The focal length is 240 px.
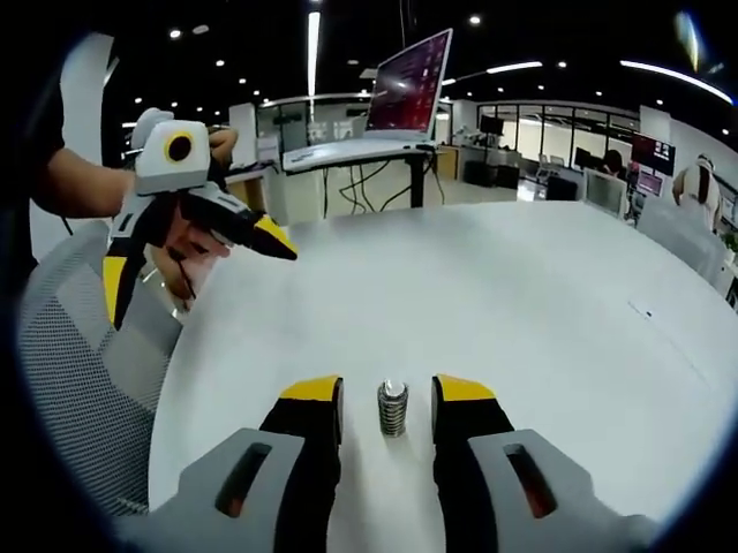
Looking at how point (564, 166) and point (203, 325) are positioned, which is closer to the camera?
point (203, 325)

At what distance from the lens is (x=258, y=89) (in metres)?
3.783

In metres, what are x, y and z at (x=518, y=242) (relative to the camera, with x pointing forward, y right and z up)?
(0.382, 0.249, 0.052)

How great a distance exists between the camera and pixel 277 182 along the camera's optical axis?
2049 millimetres

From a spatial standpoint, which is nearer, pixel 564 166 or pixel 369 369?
pixel 369 369

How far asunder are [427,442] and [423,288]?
0.582 ft

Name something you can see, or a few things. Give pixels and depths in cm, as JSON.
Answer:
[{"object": "pin", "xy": [392, 408], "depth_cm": 11.0}]

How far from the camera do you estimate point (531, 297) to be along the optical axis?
0.820 ft

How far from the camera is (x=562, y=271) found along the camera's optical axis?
11.67 inches

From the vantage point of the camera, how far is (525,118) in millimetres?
4153

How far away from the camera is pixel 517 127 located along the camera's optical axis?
4.386m

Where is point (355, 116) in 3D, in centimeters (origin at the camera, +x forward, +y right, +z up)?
(464.0, -49.2, 343.3)

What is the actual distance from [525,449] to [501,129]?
17.175 ft

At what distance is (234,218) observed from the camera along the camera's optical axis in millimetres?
185

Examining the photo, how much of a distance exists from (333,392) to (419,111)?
448 millimetres

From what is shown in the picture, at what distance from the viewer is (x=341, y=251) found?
14.53 inches

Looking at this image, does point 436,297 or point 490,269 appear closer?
point 436,297

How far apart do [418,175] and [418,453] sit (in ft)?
1.958
